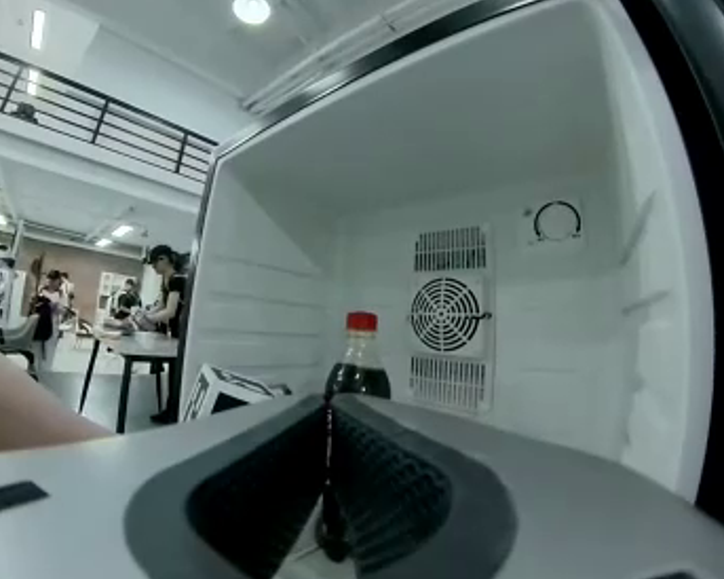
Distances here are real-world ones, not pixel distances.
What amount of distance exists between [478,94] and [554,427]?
1.020 ft

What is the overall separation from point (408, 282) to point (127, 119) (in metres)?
4.515

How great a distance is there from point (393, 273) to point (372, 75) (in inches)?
10.46

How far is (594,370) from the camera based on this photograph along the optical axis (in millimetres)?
270

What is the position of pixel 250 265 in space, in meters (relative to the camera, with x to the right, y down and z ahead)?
(-0.132, -0.027, 0.361)

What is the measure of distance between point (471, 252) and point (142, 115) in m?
4.619

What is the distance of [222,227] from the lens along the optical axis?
0.331 m

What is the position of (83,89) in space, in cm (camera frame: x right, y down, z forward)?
(-334.9, -228.7, 252.1)

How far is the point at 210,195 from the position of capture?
0.325 meters

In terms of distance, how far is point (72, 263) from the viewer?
15.819 feet

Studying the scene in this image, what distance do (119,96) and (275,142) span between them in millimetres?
4612

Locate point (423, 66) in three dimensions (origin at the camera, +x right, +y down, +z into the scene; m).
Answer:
(0.042, -0.142, 0.174)

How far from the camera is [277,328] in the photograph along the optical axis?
39.6cm

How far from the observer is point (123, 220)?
4530 mm

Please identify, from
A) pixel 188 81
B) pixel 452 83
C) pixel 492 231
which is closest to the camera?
pixel 452 83

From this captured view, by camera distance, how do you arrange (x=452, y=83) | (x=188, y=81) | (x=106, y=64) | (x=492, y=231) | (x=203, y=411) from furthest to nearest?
(x=188, y=81) > (x=106, y=64) > (x=492, y=231) > (x=203, y=411) > (x=452, y=83)

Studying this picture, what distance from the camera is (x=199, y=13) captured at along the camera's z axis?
281.3 cm

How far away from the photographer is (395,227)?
0.424 m

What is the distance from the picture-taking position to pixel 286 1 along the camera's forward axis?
9.278 feet

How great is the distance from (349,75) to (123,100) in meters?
4.688

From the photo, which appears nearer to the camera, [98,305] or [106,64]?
[106,64]

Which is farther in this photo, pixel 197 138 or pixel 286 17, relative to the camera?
pixel 197 138

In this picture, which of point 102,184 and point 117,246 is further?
point 117,246
